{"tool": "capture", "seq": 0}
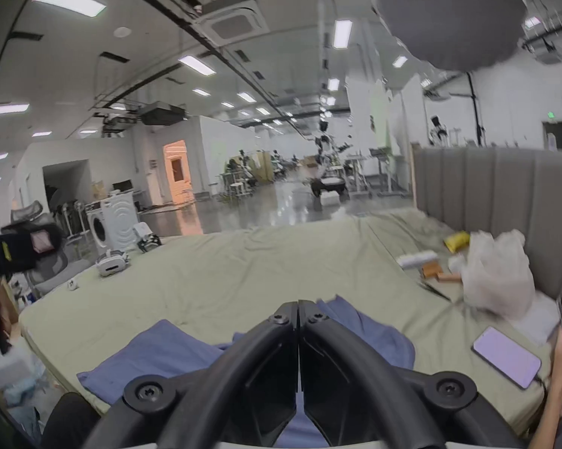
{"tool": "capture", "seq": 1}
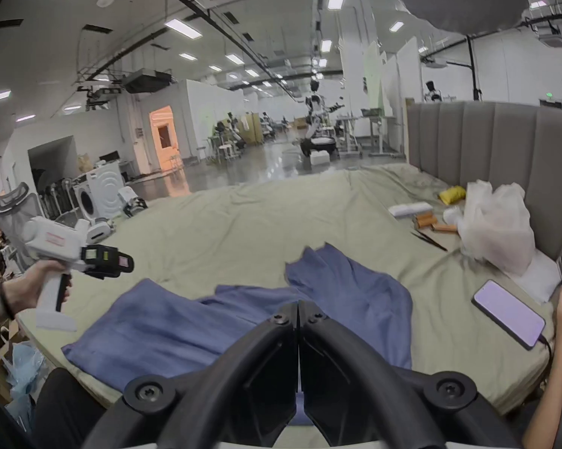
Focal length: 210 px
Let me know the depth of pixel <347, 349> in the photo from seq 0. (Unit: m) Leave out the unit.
0.07
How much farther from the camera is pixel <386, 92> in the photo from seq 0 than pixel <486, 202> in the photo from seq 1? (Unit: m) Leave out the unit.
2.98
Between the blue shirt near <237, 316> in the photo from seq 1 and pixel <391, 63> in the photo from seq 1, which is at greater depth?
pixel <391, 63> in the photo from seq 1
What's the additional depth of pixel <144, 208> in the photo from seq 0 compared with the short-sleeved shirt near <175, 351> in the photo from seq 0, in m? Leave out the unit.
6.49
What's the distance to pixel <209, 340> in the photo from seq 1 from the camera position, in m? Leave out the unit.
0.33
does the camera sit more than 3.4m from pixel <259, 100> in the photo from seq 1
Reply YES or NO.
YES
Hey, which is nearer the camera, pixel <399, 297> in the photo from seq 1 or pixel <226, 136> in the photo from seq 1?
pixel <399, 297> in the photo from seq 1
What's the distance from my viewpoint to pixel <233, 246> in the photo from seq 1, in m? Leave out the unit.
0.61
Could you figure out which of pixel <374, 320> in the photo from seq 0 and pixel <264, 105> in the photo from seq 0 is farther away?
pixel <264, 105> in the photo from seq 0
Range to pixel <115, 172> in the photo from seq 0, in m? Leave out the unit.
6.01
